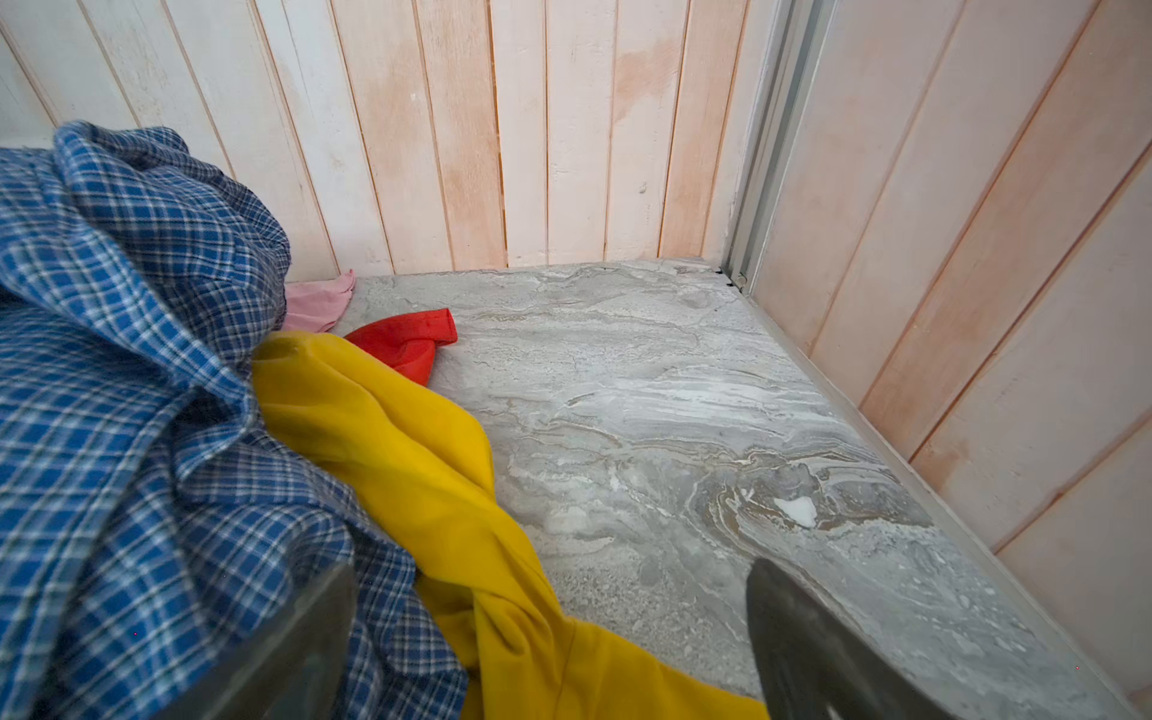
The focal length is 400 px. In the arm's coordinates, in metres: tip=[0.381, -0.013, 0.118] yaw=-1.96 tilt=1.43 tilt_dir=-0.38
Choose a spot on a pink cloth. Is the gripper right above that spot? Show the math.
Pink cloth: pixel (318, 301)
Going straight down, the gripper lands at: (554, 713)
Error right in the picture ≈ -0.234 m
Error up in the picture ≈ 0.314 m
Picture right, in the arm's axes = (cos(yaw), sin(yaw)) = (cos(-1.96), sin(-1.96)) = (-0.379, -0.925)
Picture up, in the arm's axes = (-sin(yaw), cos(yaw)) = (0.925, -0.379)
Move = error right * picture right + error up * picture up = -0.234 * (-0.379, -0.925) + 0.314 * (0.925, -0.379) = (0.379, 0.097) m
Target = tip + move = (0.381, -0.013) + (0.379, 0.097) = (0.760, 0.084) m
Distance to move = sqrt(0.379^2 + 0.097^2) = 0.391 m
Lined up (within 0.02 m)? 0.391 >= 0.02, so no
